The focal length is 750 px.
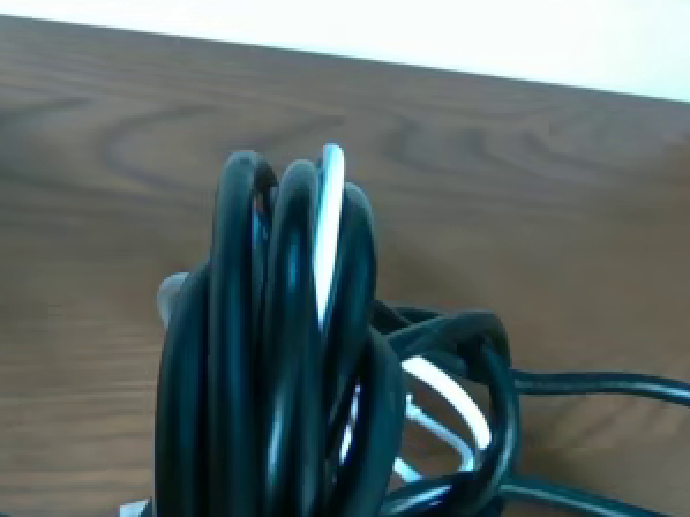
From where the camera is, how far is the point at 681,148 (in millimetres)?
862

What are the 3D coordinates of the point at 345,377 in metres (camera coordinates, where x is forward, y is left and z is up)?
(0.080, 0.000, -0.013)

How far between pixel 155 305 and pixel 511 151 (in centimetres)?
38.8

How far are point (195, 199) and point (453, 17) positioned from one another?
0.941ft

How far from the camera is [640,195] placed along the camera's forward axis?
30.54 inches

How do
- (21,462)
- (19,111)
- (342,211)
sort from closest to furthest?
(342,211), (21,462), (19,111)

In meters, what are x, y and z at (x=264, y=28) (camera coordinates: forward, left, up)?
(0.570, 0.063, 0.174)

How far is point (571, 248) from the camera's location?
675mm

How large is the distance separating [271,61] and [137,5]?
0.118 meters

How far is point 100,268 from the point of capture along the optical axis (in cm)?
42.8

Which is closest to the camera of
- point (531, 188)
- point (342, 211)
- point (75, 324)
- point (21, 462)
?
point (342, 211)

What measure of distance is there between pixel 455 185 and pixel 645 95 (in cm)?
36.2

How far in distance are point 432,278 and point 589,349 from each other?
153 mm

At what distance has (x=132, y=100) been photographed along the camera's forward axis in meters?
0.497

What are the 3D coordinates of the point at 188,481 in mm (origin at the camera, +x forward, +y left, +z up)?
(70, 15, -21)

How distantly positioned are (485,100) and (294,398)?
0.670 meters

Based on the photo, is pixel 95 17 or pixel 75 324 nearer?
pixel 75 324

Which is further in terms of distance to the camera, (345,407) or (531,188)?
(531,188)

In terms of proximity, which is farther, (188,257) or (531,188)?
(531,188)

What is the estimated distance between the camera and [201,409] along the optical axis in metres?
0.075

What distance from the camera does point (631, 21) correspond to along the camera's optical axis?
72.8cm

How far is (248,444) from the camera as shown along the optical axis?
0.232 ft

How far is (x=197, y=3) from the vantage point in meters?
0.524
